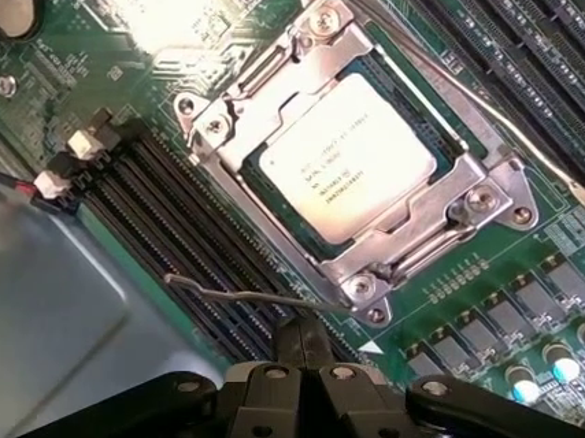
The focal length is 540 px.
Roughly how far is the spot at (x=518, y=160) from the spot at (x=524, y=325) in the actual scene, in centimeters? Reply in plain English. The segment joining the spot at (x=518, y=160) and the spot at (x=524, y=325) has a length of 5.2 centimeters.
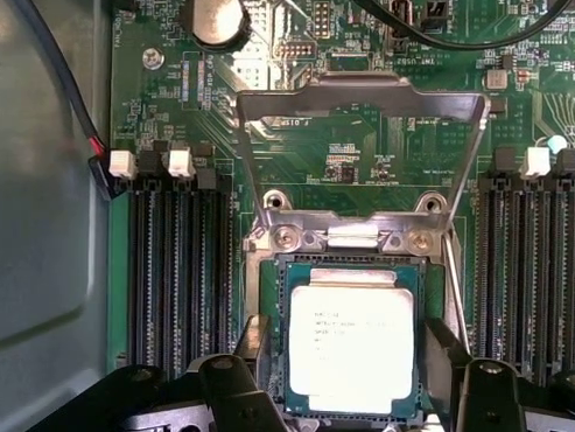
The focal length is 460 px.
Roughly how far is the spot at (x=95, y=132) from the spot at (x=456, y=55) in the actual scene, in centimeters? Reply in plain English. The segment joining the spot at (x=95, y=132) and the spot at (x=456, y=55) has a length of 12.9 centimeters.
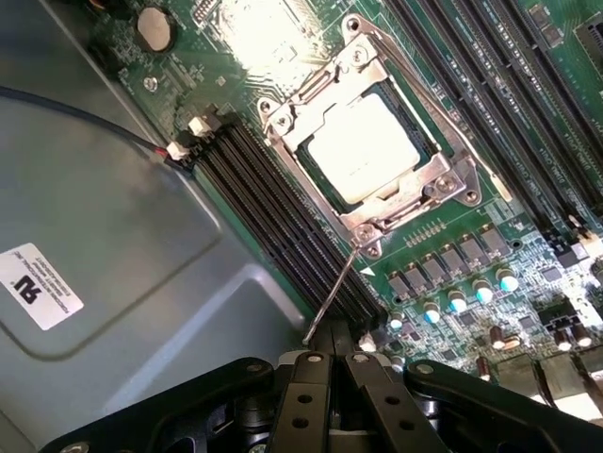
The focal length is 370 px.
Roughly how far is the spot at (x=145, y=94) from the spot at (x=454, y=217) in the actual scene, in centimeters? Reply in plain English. The segment joining the spot at (x=145, y=94) and the spot at (x=454, y=217) has a length of 18.1 centimeters.
